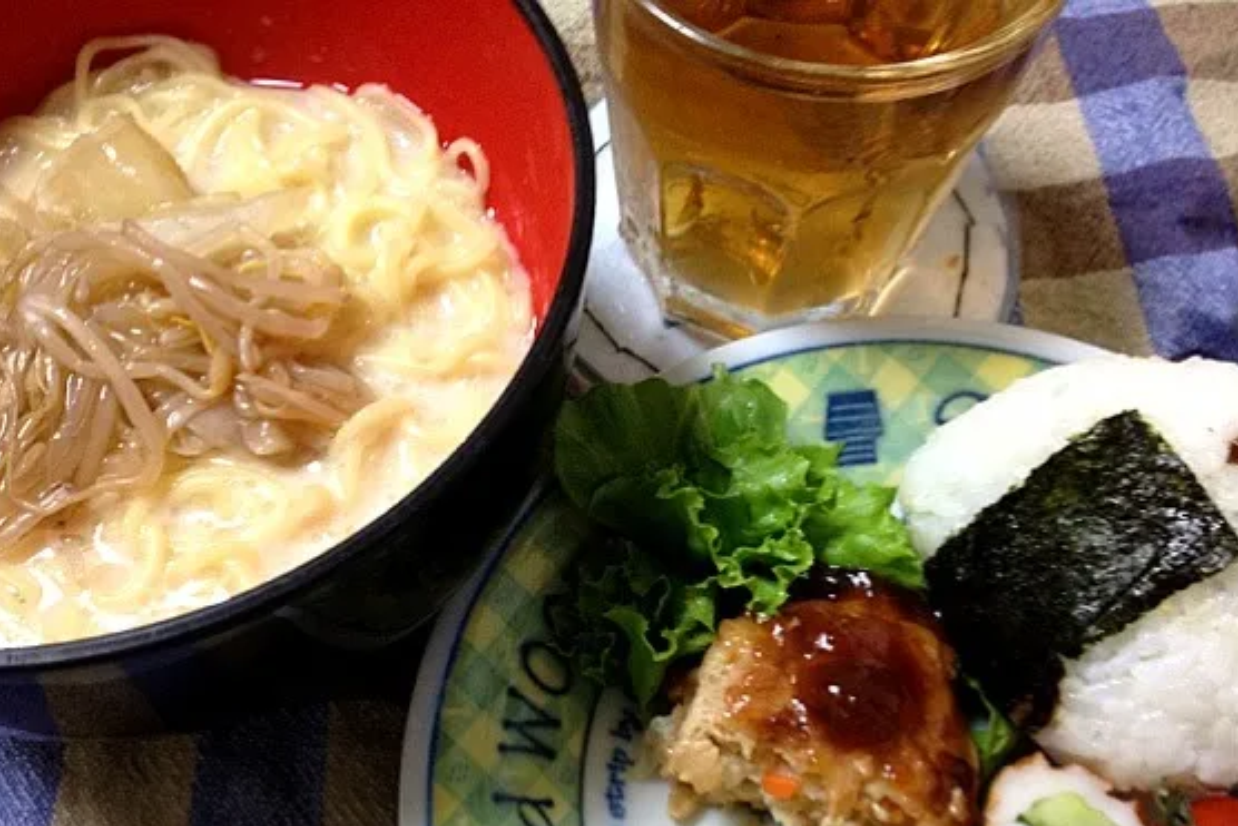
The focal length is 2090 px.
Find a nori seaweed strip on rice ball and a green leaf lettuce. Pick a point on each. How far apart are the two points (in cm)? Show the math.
Nori seaweed strip on rice ball: at (1074, 559), depth ≈ 38.7 cm
Green leaf lettuce: at (702, 522), depth ≈ 39.5 cm
Offset in the image plane ≈ 6.9 cm
Depth offset = 39.5 − 38.7 = 0.8 cm
Straight-line distance = √(offset in the image plane² + depth offset²) = √(6.9² + 0.8²) = 6.9 cm
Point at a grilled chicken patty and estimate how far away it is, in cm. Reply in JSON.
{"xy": [831, 724], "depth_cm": 37.5}
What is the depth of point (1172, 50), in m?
0.51
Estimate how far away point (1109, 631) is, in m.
0.39
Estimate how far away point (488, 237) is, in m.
0.41
